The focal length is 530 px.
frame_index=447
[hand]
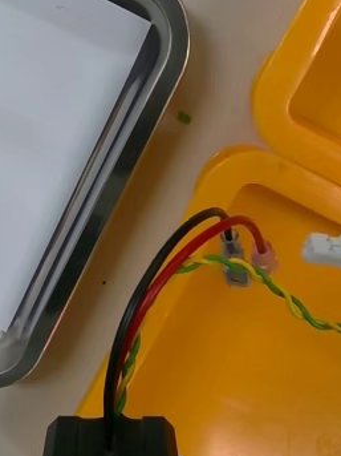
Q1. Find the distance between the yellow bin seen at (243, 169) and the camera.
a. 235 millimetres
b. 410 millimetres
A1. a

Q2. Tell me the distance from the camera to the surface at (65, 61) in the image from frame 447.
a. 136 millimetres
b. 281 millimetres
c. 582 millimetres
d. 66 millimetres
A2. b

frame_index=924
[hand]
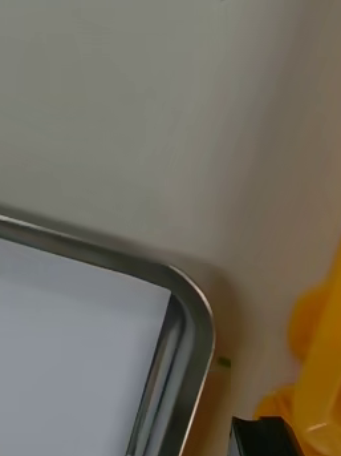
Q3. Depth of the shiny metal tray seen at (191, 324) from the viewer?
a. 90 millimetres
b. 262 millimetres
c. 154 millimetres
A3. b

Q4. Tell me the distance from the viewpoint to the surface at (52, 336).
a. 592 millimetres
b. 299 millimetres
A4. b

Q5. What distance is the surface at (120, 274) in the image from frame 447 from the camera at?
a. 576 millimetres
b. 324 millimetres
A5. b

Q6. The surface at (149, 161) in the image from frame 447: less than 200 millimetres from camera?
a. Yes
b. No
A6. b

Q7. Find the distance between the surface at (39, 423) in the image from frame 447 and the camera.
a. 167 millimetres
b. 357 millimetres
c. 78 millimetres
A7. b

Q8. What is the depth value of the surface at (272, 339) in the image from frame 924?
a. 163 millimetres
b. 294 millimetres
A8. b

